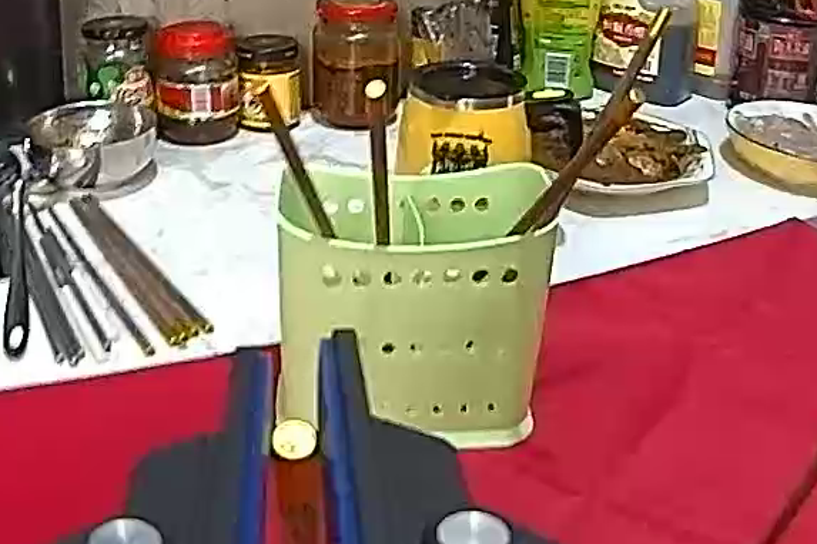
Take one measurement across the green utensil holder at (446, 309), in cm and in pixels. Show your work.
Physical span ≈ 13.2 cm
Edge pixels: (282, 307), (545, 305)
Span in pixels = sqrt((545 - 282)^2 + (307 - 305)^2) = 263 px
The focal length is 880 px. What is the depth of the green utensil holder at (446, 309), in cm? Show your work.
Depth = focal length * physical span / span in pixels = 880 * 13.2 / 263 = 44.2 cm
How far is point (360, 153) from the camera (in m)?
0.86
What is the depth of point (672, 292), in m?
0.58
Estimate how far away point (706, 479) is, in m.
0.41
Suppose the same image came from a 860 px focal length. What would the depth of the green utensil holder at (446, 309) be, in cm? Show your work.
Depth = focal length * physical span / span in pixels = 860 * 13.2 / 263 = 43.2 cm
